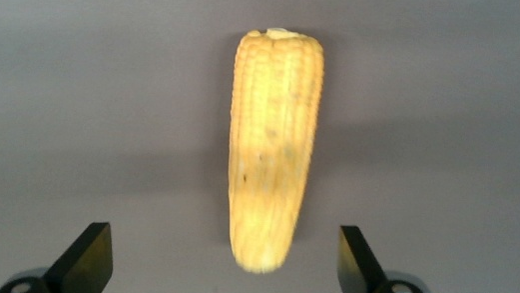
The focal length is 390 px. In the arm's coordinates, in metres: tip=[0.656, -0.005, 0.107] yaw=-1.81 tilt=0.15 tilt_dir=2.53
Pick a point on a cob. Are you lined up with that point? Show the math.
Cob: pixel (271, 147)
Spot straight below the gripper: (240, 169)
Error right in the picture ≈ 0.019 m
Error up in the picture ≈ 0.016 m
Picture right, in the arm's axes = (cos(yaw), sin(yaw)) = (cos(-1.81), sin(-1.81)) = (-0.237, -0.972)
Picture up, in the arm's axes = (-sin(yaw), cos(yaw)) = (0.972, -0.237)
Move = error right × picture right + error up × picture up = 0.019 × (-0.237, -0.972) + 0.016 × (0.972, -0.237) = (0.011, -0.022) m
Target = tip + move = (0.656, -0.005) + (0.011, -0.022) = (0.667, -0.027) m
Distance to move = √(0.011² + (-0.022)²) = 0.025 m
Lined up (within 0.02 m)? 0.025 ≥ 0.02, so no
